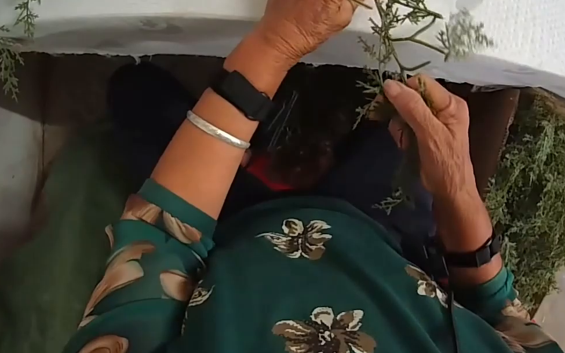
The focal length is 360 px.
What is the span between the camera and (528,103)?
1.819ft

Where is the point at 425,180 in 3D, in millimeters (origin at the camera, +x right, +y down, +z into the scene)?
(128, 5, 303)

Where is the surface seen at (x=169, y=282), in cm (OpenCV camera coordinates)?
(-8.9, 8.5, 26.6)

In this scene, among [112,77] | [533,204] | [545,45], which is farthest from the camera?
[112,77]

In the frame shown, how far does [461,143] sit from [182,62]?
0.502 m

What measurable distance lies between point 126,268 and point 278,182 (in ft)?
2.101

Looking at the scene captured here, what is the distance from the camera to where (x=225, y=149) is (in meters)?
0.319

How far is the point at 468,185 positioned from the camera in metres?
0.283

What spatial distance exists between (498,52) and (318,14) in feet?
0.749

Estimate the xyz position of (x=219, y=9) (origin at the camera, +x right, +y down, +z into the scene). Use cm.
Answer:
(-6.5, -16.9, 33.0)

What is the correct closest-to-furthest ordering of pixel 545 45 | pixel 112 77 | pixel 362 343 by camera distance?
pixel 362 343 → pixel 545 45 → pixel 112 77

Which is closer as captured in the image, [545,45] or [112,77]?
[545,45]

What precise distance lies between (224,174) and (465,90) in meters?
0.528

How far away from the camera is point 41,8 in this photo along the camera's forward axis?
1.035 feet

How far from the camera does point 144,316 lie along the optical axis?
8.95 inches

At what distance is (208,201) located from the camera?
32.4 centimetres

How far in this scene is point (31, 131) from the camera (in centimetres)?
101.4

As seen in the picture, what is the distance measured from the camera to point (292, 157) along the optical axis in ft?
2.753

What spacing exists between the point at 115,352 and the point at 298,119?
2.210 feet

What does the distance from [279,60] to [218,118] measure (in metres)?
0.075

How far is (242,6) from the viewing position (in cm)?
33.0

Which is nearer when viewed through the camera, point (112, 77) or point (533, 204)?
point (533, 204)
